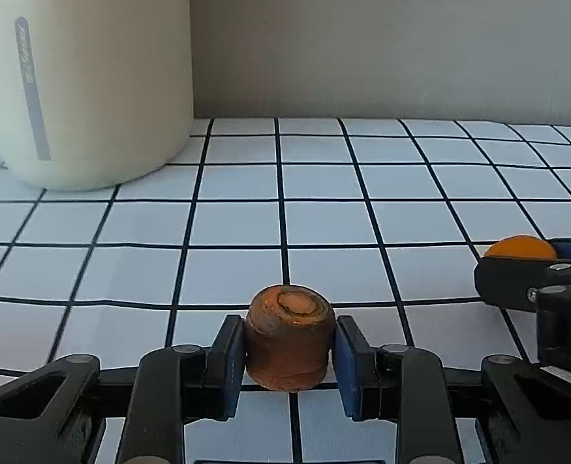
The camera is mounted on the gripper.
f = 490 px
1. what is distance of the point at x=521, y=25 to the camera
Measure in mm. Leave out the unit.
334
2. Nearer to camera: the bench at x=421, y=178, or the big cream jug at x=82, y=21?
big cream jug
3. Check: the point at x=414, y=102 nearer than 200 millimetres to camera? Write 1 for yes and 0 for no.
0
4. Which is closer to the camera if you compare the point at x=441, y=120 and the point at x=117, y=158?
point at x=117, y=158
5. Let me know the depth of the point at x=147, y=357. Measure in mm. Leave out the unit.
97
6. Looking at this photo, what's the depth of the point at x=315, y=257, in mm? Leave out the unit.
230
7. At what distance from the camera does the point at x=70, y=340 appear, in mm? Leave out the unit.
182
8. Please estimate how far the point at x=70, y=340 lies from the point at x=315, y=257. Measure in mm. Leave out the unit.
116
